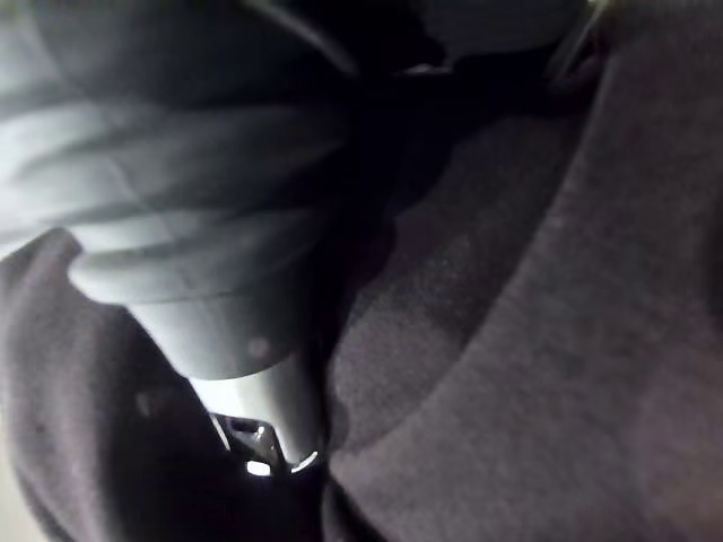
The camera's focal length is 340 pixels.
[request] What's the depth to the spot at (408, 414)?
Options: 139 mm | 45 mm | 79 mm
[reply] 79 mm
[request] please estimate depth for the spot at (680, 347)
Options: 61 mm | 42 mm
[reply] 61 mm
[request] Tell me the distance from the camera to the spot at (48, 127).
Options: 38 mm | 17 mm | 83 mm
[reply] 83 mm
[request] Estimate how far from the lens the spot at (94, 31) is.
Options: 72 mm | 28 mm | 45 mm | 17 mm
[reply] 72 mm
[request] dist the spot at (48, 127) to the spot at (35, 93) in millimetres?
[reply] 8 mm
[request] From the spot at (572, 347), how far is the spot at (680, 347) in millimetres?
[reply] 19 mm
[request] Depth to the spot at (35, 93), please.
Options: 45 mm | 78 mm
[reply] 78 mm
